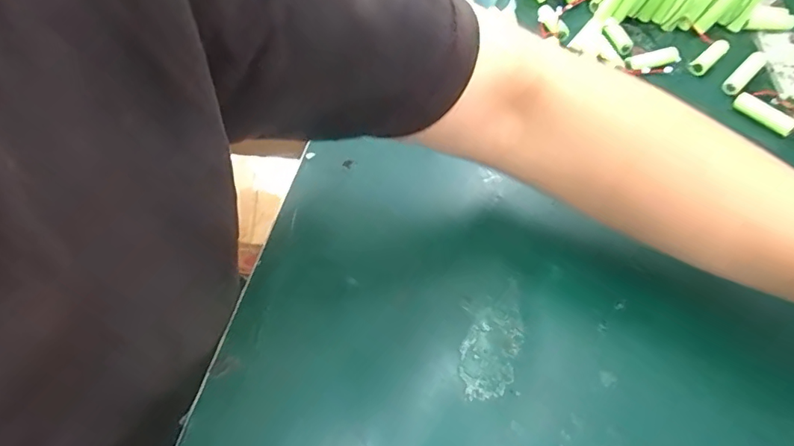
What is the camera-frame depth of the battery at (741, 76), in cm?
45.8
